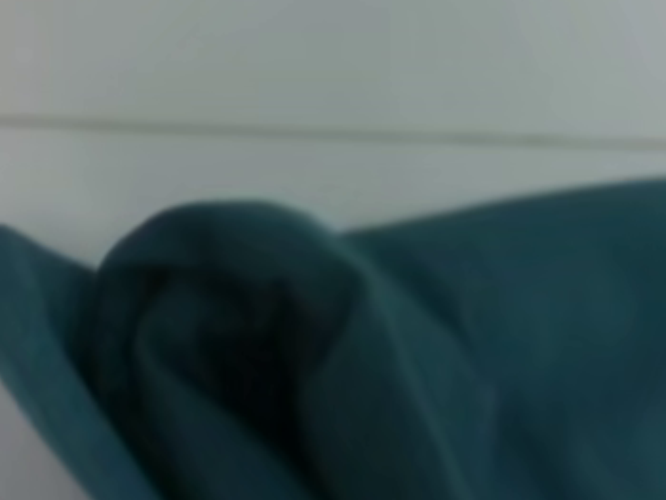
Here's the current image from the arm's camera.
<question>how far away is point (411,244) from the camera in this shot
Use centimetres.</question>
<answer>34.6</answer>
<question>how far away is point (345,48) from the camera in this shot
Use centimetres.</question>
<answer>40.0</answer>
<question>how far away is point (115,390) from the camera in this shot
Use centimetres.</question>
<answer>27.7</answer>
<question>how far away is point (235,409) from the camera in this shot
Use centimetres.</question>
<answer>28.4</answer>
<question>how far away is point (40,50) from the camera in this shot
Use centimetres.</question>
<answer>33.7</answer>
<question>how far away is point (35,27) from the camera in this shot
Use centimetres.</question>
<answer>34.3</answer>
